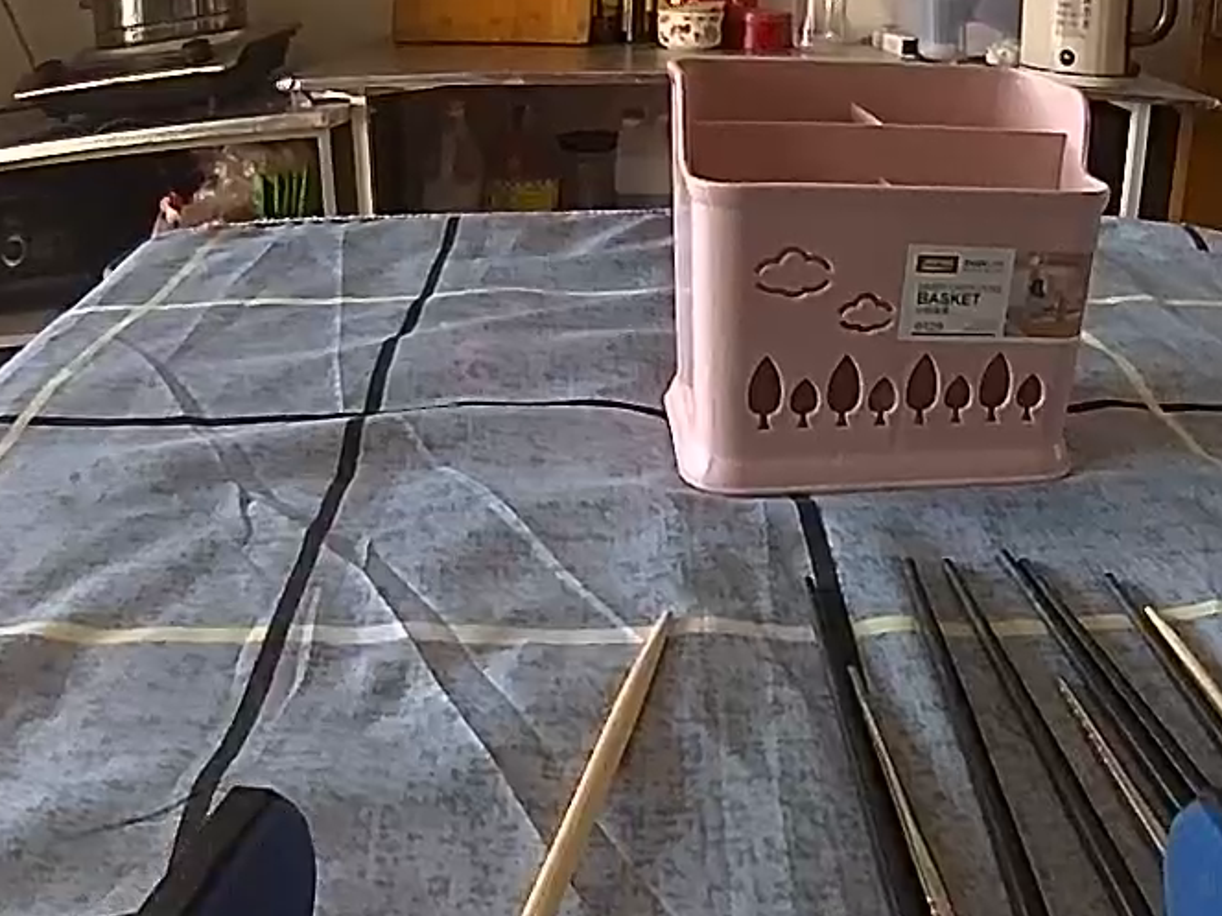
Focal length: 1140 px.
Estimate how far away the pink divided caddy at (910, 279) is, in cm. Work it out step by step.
True size ≈ 14.5 cm
Endpoints: (676, 274), (1091, 283)
Apparent size = √((1091 - 676)² + (283 - 274)²) = 415 px
Depth = focal length × true size / apparent size = 1140 × 14.5 / 415 = 39.8 cm
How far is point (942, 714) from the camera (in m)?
0.29
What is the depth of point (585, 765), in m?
0.27
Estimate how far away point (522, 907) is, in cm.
22.7
